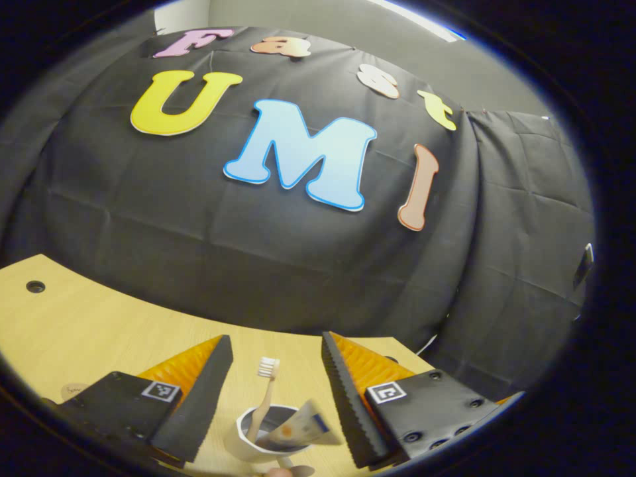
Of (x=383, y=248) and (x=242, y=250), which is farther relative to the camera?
(x=383, y=248)

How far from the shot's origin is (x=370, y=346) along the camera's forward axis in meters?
0.56

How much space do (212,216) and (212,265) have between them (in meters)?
0.15

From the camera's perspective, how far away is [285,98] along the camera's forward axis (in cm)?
55.8

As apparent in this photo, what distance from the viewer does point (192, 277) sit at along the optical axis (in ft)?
1.63

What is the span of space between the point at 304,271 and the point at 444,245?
0.62 m

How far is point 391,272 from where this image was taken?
2.323ft

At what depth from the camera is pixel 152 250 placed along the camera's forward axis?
17.64 inches

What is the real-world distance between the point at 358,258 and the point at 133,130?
0.90 m

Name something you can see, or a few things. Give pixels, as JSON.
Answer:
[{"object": "white cup", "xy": [263, 444]}, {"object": "toothpaste tube", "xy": [299, 426]}, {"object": "round wooden coaster", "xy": [71, 391]}, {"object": "toothbrush", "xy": [263, 408]}]

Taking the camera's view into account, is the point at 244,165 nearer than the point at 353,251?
Yes

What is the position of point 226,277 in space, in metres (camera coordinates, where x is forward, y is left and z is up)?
(0.534, 0.250, -0.124)

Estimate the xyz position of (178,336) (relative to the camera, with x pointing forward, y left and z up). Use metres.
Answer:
(0.312, 0.273, -0.232)

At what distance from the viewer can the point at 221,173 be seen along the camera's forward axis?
0.52 m

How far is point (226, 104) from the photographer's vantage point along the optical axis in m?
0.51

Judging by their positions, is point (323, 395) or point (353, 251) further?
point (353, 251)

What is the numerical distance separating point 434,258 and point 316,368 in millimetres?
663

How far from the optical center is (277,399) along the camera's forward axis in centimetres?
24.2
